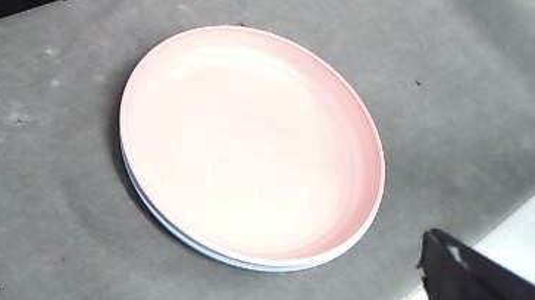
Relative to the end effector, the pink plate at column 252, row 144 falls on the right.
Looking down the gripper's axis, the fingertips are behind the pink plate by 14 inches.
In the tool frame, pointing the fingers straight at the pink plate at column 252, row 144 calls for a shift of 2 inches to the right and 6 inches down.
